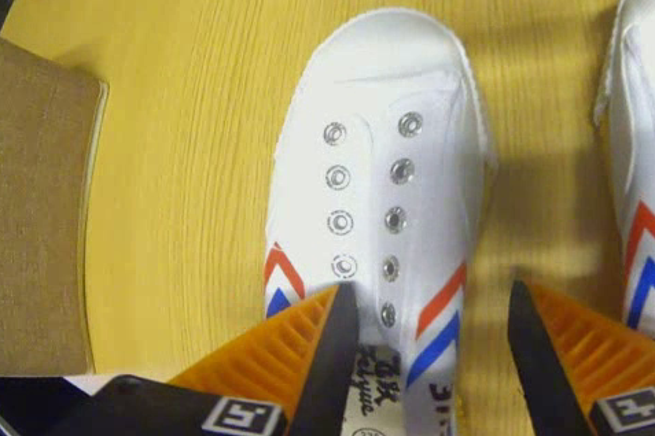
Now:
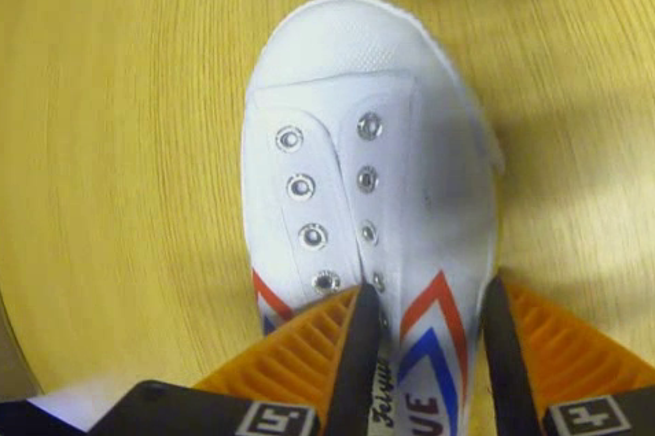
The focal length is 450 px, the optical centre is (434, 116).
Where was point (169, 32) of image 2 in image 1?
out of view
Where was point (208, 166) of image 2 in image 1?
[497, 109]
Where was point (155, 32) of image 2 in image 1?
out of view
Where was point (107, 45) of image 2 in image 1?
out of view
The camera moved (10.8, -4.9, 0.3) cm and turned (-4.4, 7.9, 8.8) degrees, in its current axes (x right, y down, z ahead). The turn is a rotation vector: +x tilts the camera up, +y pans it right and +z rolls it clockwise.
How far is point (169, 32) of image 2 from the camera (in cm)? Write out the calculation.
In image 1: out of view, so can't triangulate
Depth by eye ≈ 22.0 cm
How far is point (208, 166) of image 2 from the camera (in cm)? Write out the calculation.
In image 1: (497, 109)
Lens distortion: too large to triangulate
Depth by eye ≈ 19.7 cm
